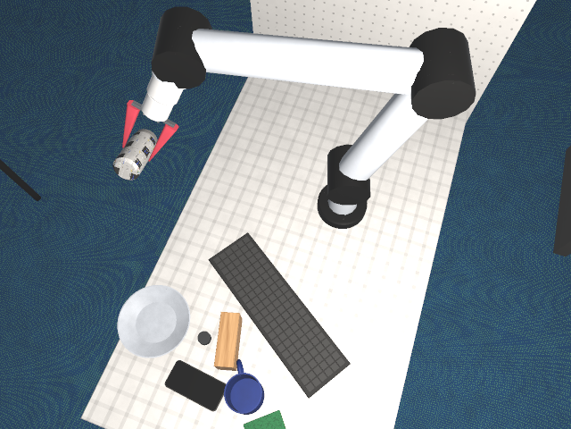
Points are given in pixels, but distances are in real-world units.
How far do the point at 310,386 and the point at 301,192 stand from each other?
52.6 centimetres

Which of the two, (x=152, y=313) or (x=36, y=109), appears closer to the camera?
(x=152, y=313)

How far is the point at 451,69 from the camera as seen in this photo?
75.7 cm

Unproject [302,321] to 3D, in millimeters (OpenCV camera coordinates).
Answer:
(44, 268, 1172)

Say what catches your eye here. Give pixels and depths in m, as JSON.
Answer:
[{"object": "phone", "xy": [195, 385], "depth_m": 1.120}, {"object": "mug", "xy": [244, 392], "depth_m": 1.116}]

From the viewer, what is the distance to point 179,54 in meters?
0.860

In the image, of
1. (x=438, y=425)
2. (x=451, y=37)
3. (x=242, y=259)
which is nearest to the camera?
(x=451, y=37)

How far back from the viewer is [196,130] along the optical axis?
227.9cm

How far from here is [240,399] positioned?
43.68 inches

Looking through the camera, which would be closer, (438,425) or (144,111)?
(144,111)

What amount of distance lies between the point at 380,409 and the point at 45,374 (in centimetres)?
137.1

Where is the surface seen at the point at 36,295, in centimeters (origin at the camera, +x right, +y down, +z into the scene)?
(-104.1, 33.7, 194.5)

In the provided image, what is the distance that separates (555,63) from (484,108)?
51.0 centimetres

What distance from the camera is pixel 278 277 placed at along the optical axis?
1.220 m

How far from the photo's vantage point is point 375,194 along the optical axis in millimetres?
1337

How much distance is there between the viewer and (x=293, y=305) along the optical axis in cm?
119.2

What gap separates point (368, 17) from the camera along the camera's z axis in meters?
1.270

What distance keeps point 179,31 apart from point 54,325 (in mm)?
1485
